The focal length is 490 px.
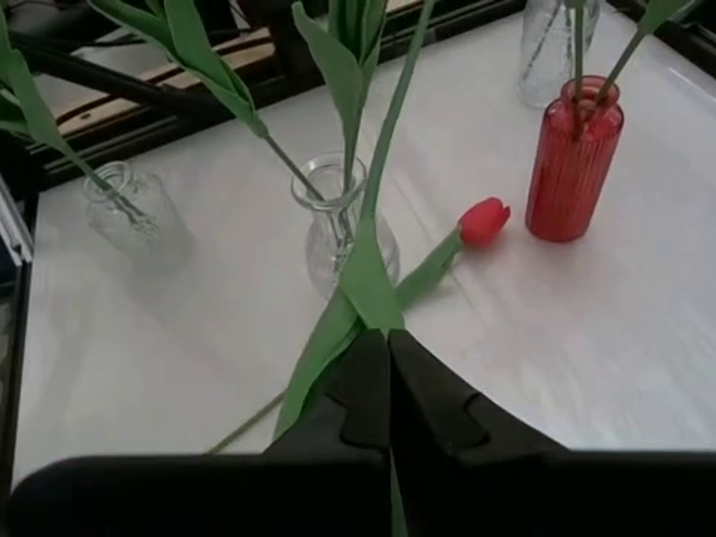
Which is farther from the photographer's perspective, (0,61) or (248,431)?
(248,431)

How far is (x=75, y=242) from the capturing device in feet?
1.777

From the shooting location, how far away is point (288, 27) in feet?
1.780

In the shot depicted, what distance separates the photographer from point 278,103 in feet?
1.997

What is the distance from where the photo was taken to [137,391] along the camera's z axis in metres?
0.415

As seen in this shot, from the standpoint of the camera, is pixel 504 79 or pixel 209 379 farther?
pixel 504 79

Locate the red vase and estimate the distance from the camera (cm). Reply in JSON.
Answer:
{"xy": [573, 161], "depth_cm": 34.1}

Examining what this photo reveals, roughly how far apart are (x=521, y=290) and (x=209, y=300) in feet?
0.924

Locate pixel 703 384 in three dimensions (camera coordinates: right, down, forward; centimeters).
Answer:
(23.5, 7.9, 33.5)

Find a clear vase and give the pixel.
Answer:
(340, 225)

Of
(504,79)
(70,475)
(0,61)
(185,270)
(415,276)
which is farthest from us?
(504,79)

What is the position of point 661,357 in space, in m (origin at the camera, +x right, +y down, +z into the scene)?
(0.216, 0.064, 0.350)

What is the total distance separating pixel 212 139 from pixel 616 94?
44.9 cm

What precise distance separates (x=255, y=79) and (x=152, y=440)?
1.461 ft

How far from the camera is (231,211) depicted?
519mm

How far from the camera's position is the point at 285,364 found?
40.2 centimetres

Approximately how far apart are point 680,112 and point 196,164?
0.517 m

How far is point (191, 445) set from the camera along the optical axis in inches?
14.88

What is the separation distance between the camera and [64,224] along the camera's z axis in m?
0.562
